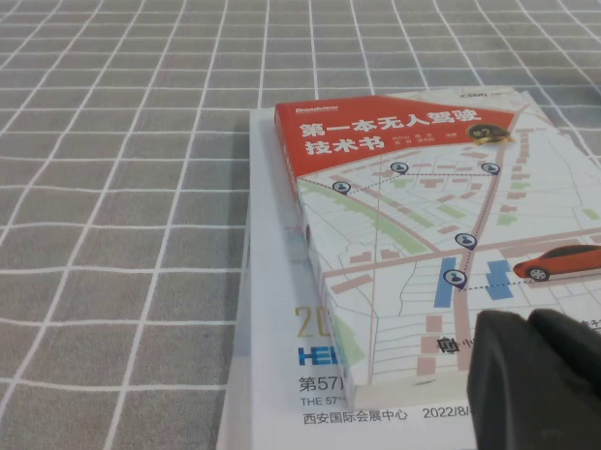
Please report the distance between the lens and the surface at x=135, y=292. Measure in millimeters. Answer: 315 millimeters
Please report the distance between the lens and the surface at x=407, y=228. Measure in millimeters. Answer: 302 millimeters
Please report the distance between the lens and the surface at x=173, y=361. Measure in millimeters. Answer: 278 millimeters
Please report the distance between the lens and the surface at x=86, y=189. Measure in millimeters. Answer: 392 millimeters
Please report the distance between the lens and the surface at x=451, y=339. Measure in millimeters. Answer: 242 millimeters
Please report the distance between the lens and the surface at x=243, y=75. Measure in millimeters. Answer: 536 millimeters
